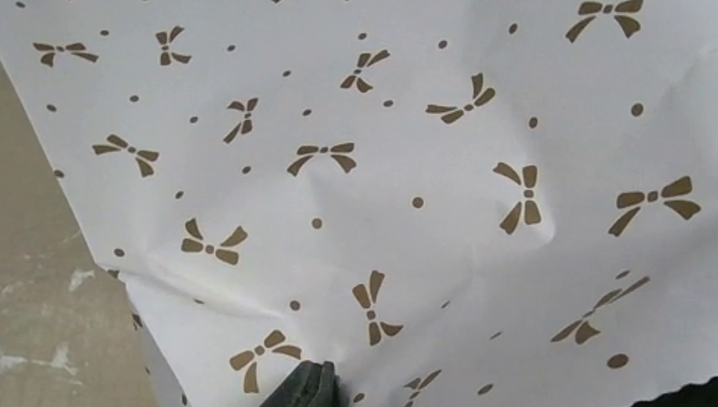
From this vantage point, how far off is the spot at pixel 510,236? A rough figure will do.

13 cm

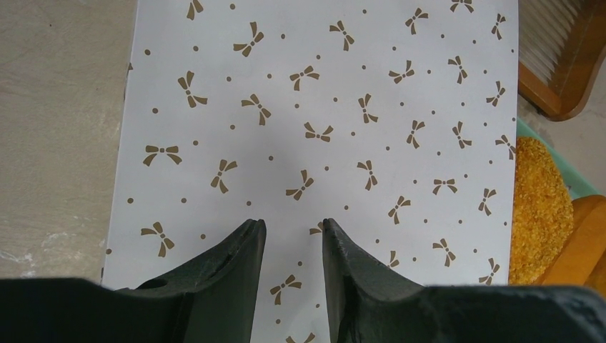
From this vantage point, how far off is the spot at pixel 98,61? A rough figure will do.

20 cm

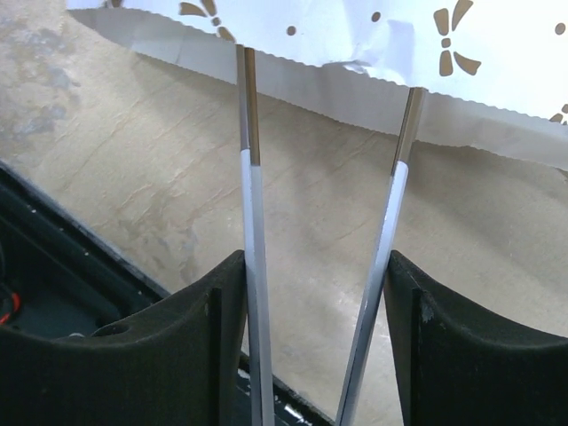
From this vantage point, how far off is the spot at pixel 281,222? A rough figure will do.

21 cm

